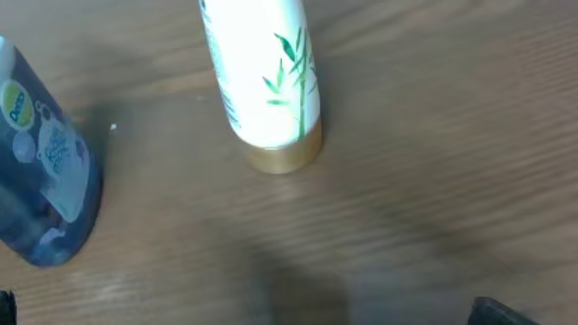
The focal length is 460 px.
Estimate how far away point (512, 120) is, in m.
0.240
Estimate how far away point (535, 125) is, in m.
0.236
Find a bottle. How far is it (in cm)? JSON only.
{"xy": [250, 3], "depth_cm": 17.2}
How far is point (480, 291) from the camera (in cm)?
19.4
